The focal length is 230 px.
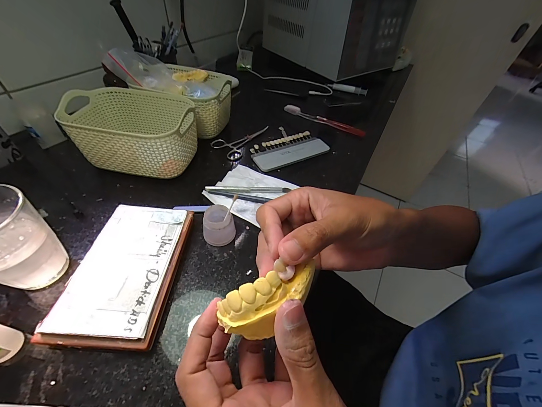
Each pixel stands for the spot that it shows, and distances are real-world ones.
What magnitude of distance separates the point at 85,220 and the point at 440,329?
0.466 meters

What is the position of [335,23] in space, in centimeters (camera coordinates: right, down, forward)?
(19.9, -55.4, 71.1)

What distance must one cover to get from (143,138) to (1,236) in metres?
0.163

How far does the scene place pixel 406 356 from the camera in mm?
299

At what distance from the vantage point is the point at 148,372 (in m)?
0.198

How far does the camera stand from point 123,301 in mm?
216

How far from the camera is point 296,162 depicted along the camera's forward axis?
408 millimetres

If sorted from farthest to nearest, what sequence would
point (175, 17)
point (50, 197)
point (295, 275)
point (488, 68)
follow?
point (488, 68) > point (175, 17) > point (50, 197) > point (295, 275)

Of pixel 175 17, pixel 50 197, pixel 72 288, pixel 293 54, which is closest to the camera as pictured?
pixel 72 288

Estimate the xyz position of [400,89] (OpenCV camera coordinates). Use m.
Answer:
(0.547, -0.479, 0.970)

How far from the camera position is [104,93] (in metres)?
0.368

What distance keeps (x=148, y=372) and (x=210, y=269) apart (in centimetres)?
10.4

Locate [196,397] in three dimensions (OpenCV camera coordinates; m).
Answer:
(-0.041, 0.106, 0.126)

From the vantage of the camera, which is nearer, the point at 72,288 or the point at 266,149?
the point at 72,288

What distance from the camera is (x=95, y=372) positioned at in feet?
0.641

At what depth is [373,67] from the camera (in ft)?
2.452

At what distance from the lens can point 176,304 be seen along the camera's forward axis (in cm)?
23.8

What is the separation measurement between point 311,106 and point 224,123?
0.294 metres

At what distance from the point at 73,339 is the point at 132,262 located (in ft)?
0.240

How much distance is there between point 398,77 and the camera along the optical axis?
2.975 feet

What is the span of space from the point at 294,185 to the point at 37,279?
0.316 meters

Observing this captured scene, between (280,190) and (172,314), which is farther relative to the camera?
(280,190)

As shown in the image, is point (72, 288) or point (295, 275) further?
point (72, 288)
